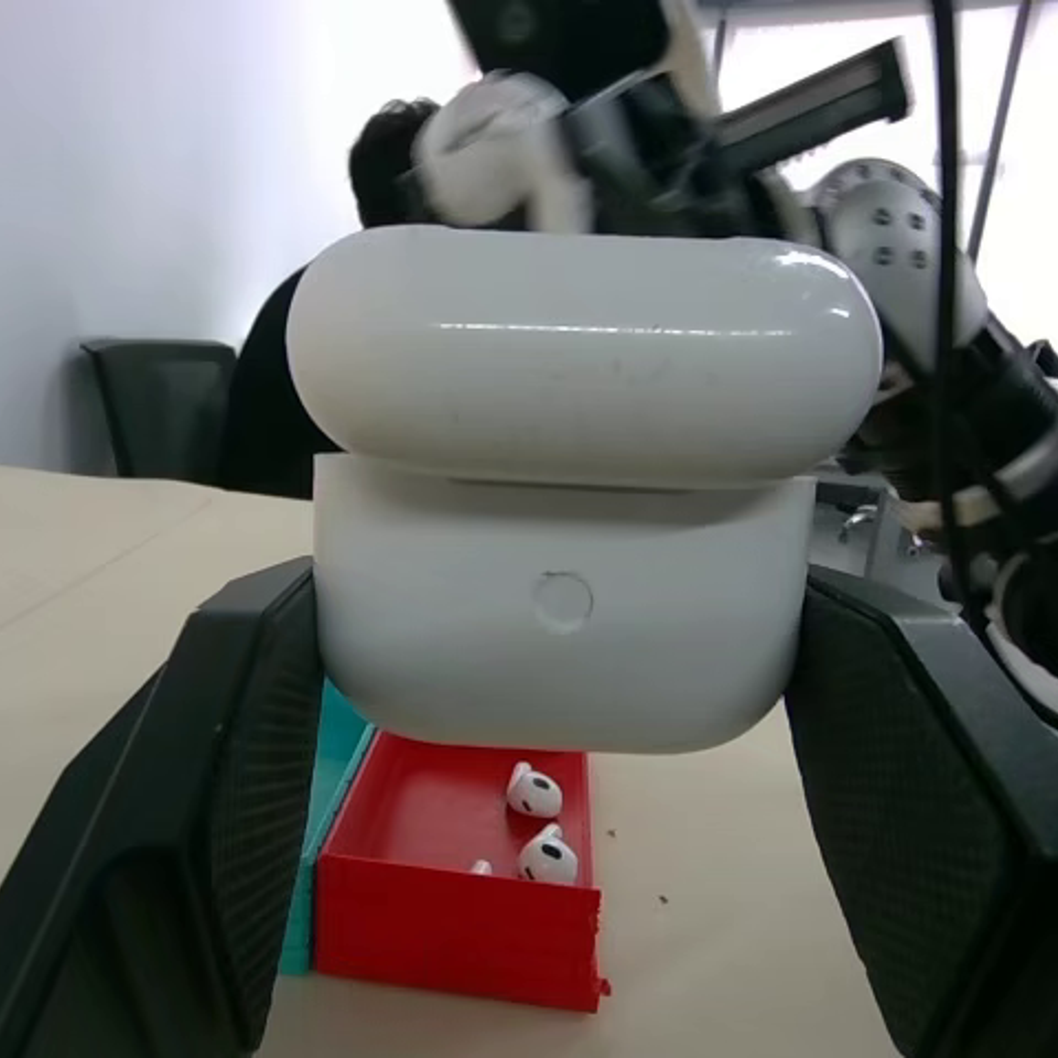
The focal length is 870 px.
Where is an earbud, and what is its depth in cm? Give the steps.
Pixel: (545, 860)
Edges: (521, 855), (576, 855)
Span in pixels = 576 - 521 = 55 px
Actual span ≈ 1.5 cm
Distance = focal length × actual span / span in pixels = 870 × 1.5 / 55 = 23.7 cm
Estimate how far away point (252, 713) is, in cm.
7.0
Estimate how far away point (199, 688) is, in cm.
6.9
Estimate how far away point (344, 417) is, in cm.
7.8
